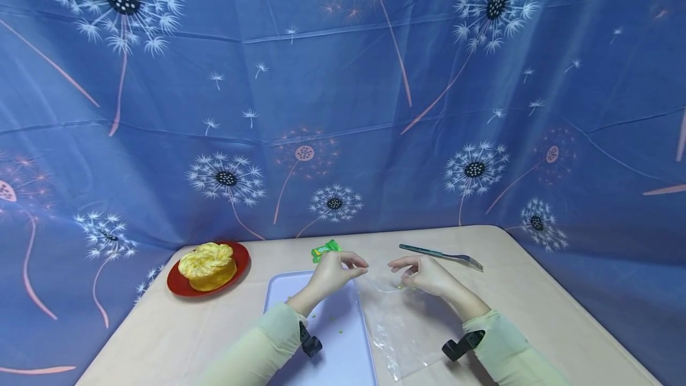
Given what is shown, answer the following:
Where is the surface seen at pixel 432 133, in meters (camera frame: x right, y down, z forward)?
(0.220, -0.150, 0.567)

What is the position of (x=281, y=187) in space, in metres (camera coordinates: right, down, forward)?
(-0.136, -0.017, 0.612)

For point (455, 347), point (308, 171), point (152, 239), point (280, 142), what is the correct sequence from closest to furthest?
point (455, 347)
point (280, 142)
point (308, 171)
point (152, 239)

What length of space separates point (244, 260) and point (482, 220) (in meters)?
0.734

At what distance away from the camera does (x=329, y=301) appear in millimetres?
574

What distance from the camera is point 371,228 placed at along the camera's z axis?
0.748 m

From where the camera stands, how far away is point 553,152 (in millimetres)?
554

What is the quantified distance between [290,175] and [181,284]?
41.2cm

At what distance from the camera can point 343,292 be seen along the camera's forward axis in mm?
584

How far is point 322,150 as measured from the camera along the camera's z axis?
0.553 meters

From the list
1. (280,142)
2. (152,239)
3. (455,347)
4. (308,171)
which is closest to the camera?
(455,347)

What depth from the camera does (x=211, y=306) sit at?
1.937 feet

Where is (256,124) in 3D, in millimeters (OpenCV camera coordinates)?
(-160, -152, 500)

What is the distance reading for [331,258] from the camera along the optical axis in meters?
0.477

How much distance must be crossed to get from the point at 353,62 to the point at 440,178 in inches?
15.26

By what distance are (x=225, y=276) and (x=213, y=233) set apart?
0.165 meters

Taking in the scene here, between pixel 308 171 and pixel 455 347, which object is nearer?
pixel 455 347

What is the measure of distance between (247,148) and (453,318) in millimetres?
595

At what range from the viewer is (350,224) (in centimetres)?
73.1

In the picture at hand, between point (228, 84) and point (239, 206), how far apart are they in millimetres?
335

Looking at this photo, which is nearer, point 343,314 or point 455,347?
point 455,347

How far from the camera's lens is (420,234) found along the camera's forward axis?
0.758 m
